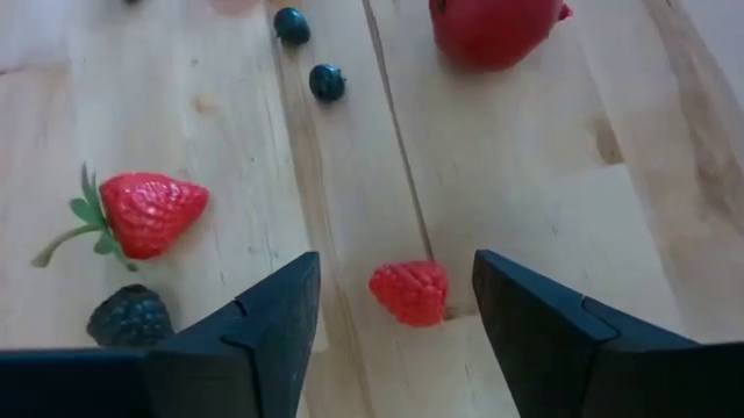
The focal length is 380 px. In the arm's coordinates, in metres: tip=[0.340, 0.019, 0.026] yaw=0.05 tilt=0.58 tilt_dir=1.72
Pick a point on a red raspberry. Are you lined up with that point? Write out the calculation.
Red raspberry: at (409, 289)
Spot straight below the gripper: (404, 276)
Offset right in the picture: about 0.002 m
Offset up in the picture: about -0.004 m
Picture right, in the arm's axes = (cos(yaw), sin(yaw)) = (cos(0.05), sin(0.05)) = (0.999, 0.050)
Picture up, in the arm's axes = (-sin(yaw), cos(yaw)) = (-0.050, 0.999)
Move = offset right * picture right + offset up * picture up = 0.002 * (0.999, 0.050) + (-0.004) * (-0.050, 0.999) = (0.002, -0.004) m
Goal = tip + move = (0.340, 0.019) + (0.002, -0.004) = (0.342, 0.015) m
Length of the move = sqrt(0.002^2 + (-0.004)^2) = 0.004 m
Lined up (within 0.02 m)? 0.004 < 0.02, so yes
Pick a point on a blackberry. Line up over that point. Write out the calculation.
Blackberry: at (131, 318)
Spot straight below the gripper: (404, 276)
Offset right in the picture: about -0.094 m
Offset up in the picture: about -0.014 m
Picture right, in the arm's axes = (cos(yaw), sin(yaw)) = (cos(0.05), sin(0.05)) = (0.999, 0.050)
Picture up, in the arm's axes = (-sin(yaw), cos(yaw)) = (-0.050, 0.999)
Move = offset right * picture right + offset up * picture up = -0.094 * (0.999, 0.050) + (-0.014) * (-0.050, 0.999) = (-0.093, -0.019) m
Goal = tip + move = (0.340, 0.019) + (-0.093, -0.019) = (0.247, 0.000) m
Length of the move = sqrt((-0.093)^2 + (-0.019)^2) = 0.095 m
Lined up before moving (within 0.02 m)? 0.095 >= 0.02, so no
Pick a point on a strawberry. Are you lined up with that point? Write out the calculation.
Strawberry: at (147, 214)
Spot straight below the gripper: (404, 276)
Offset right in the picture: about -0.085 m
Offset up in the picture: about 0.020 m
Picture right, in the arm's axes = (cos(yaw), sin(yaw)) = (cos(0.05), sin(0.05)) = (0.999, 0.050)
Picture up, in the arm's axes = (-sin(yaw), cos(yaw)) = (-0.050, 0.999)
Move = offset right * picture right + offset up * picture up = -0.085 * (0.999, 0.050) + 0.020 * (-0.050, 0.999) = (-0.086, 0.016) m
Goal = tip + move = (0.340, 0.019) + (-0.086, 0.016) = (0.254, 0.035) m
Length of the move = sqrt((-0.086)^2 + 0.016^2) = 0.087 m
Lined up (within 0.02 m)? 0.087 >= 0.02, so no
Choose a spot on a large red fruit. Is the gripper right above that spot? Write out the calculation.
Large red fruit: at (494, 27)
Spot straight below the gripper: (404, 276)
Offset right in the picture: about 0.033 m
Offset up in the picture: about 0.085 m
Picture right, in the arm's axes = (cos(yaw), sin(yaw)) = (cos(0.05), sin(0.05)) = (0.999, 0.050)
Picture up, in the arm's axes = (-sin(yaw), cos(yaw)) = (-0.050, 0.999)
Move = offset right * picture right + offset up * picture up = 0.033 * (0.999, 0.050) + 0.085 * (-0.050, 0.999) = (0.029, 0.087) m
Goal = tip + move = (0.340, 0.019) + (0.029, 0.087) = (0.369, 0.106) m
Length of the move = sqrt(0.029^2 + 0.087^2) = 0.092 m
Lined up (within 0.02 m)? 0.092 >= 0.02, so no
